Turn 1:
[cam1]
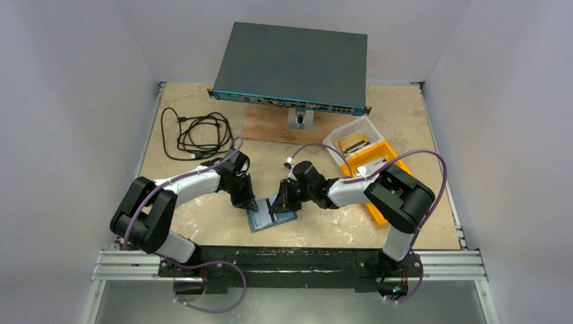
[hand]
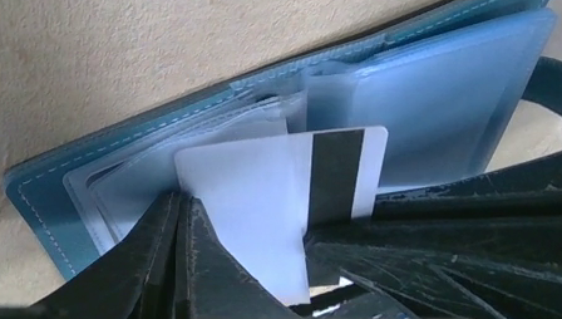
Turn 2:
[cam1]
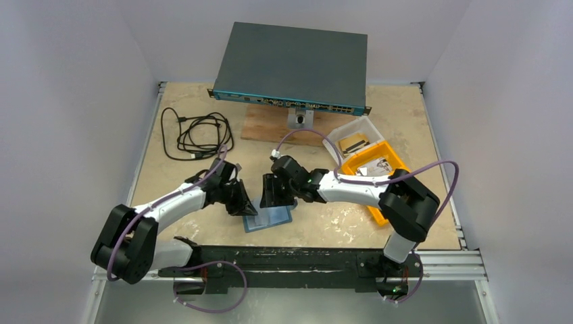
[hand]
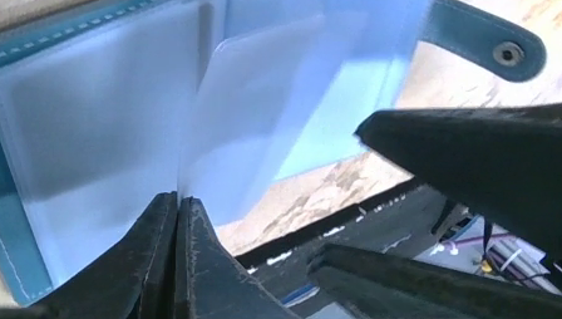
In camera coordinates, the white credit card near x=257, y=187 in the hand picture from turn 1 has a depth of 5.9 inches.
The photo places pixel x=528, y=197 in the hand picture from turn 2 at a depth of 6.3 inches.
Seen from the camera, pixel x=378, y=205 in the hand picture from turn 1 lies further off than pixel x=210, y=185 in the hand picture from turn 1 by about 0.9 inches.
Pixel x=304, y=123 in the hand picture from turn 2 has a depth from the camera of 7.4 inches.
